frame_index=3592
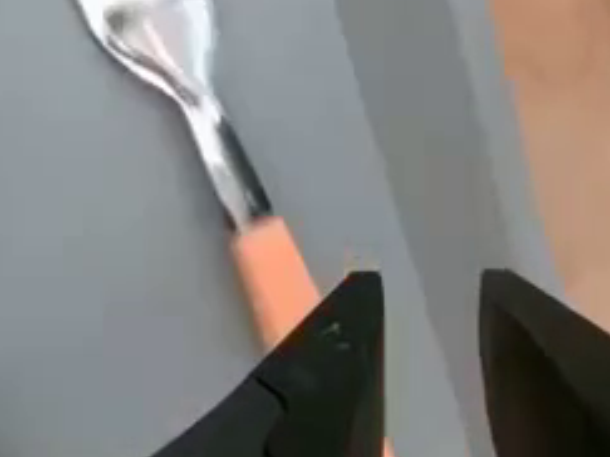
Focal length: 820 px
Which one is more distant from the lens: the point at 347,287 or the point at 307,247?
the point at 307,247
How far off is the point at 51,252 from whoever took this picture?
14.1 cm
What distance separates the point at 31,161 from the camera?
13.8 cm
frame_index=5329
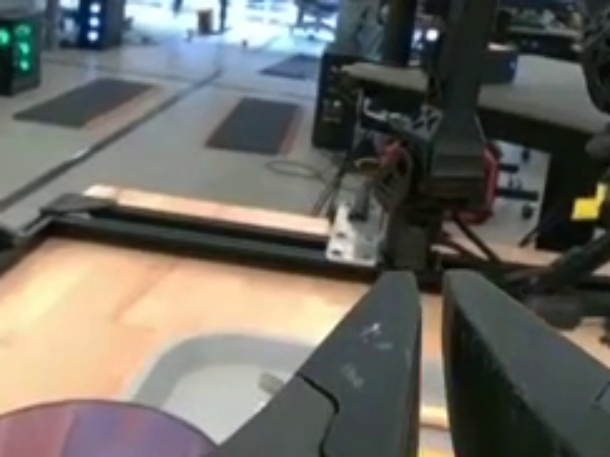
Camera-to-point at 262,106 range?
494.9 cm
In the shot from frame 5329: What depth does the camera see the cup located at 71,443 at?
28.2 cm
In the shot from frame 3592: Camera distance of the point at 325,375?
7.4 cm
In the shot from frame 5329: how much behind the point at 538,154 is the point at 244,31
464.4 cm
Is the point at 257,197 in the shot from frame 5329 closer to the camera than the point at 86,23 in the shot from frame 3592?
no
